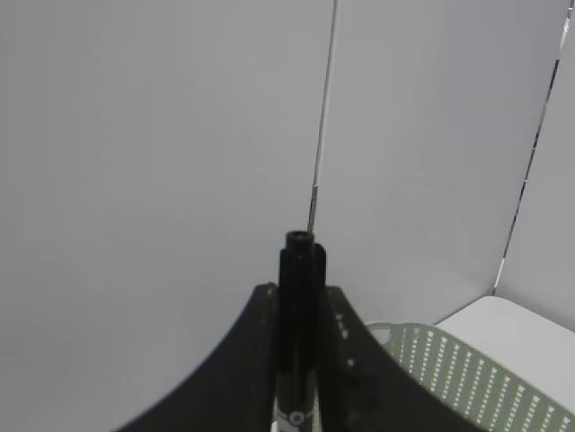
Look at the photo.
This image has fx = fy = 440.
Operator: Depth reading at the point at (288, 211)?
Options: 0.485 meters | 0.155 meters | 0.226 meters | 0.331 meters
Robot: 0.331 meters
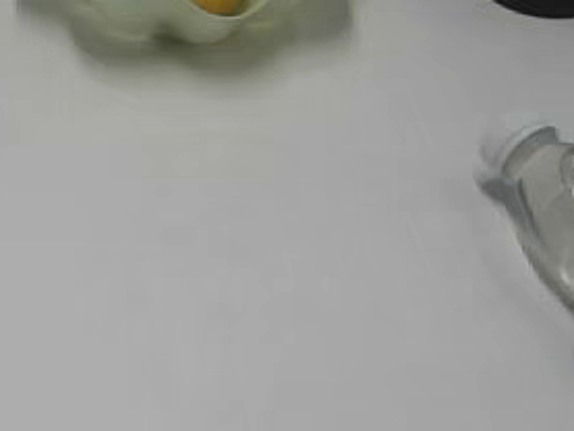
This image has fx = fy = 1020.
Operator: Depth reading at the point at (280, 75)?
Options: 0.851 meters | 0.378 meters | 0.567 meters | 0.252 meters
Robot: 0.567 meters
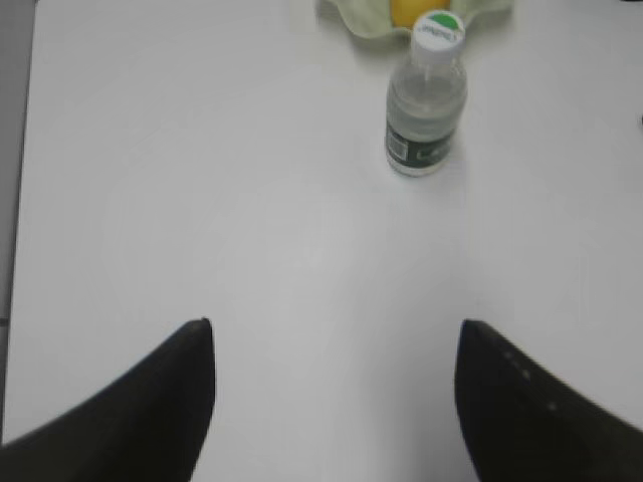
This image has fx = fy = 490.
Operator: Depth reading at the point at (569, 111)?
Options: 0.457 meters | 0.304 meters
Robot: 0.457 meters
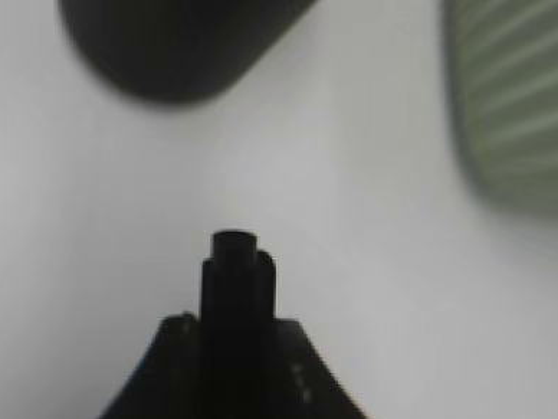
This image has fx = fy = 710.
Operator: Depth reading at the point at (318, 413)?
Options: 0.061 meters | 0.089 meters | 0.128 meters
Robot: 0.089 meters
